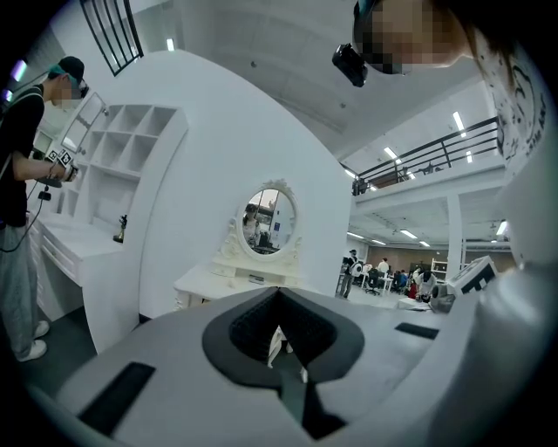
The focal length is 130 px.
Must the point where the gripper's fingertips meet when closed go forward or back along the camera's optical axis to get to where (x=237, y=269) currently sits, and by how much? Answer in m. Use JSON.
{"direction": "forward", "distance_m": 0.804}

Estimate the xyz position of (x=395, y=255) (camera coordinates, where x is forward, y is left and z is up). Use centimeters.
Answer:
(503.8, -561.8, -151.4)

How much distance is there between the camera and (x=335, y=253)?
4.372 ft

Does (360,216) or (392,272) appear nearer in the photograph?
(360,216)

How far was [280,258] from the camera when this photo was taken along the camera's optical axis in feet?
3.575

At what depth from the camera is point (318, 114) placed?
3.840 meters

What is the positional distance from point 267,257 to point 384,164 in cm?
429.1

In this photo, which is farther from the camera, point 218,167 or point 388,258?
point 388,258

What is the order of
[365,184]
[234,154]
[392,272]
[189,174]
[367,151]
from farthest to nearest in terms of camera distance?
[392,272]
[367,151]
[365,184]
[234,154]
[189,174]

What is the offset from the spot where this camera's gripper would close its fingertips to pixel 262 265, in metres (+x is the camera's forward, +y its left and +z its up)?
(0.925, 0.135, -0.286)

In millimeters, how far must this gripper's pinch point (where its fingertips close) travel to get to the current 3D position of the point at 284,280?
953

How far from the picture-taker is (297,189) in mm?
1217

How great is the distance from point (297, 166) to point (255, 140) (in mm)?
473

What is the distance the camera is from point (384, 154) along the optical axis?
4255mm

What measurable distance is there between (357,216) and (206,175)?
4475 millimetres

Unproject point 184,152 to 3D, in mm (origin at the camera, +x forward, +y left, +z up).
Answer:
(925, 823, 626)

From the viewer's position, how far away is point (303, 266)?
3.893 feet

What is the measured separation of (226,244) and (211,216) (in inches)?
10.32

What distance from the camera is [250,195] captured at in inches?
40.99

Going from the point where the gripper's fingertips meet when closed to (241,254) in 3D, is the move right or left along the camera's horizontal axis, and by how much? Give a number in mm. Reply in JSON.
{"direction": "left", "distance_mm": 295}

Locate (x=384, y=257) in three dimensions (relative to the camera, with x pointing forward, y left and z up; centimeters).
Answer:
(545.7, -532.2, -166.3)

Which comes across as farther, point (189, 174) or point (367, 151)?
point (367, 151)

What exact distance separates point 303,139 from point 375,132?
14.174ft

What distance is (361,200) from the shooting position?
374.1 centimetres

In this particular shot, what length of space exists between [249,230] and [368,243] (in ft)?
22.751

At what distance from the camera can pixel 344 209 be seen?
1424 mm

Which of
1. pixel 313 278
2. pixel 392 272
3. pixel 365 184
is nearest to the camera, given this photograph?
pixel 313 278
